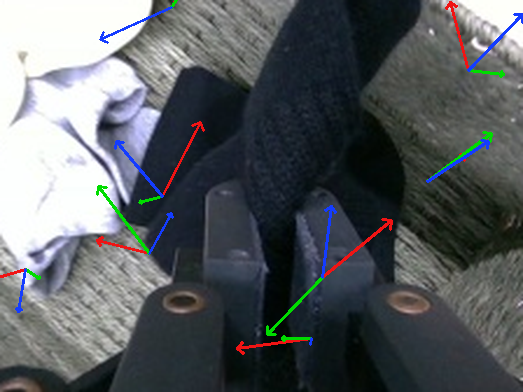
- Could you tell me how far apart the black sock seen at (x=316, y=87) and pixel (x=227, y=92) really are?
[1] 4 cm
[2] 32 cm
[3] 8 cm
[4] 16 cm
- [4] 16 cm
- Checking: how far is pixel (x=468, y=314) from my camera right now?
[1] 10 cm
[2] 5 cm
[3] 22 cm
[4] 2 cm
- [3] 22 cm
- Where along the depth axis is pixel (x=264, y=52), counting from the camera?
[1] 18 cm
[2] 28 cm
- [2] 28 cm
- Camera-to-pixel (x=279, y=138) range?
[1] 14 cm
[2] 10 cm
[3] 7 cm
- [2] 10 cm
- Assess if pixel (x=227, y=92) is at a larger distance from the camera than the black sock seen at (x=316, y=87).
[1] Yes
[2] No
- [1] Yes
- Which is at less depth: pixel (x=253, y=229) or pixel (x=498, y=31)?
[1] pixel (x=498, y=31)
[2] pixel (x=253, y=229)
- [2] pixel (x=253, y=229)
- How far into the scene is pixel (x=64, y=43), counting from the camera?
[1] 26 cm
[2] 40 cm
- [1] 26 cm
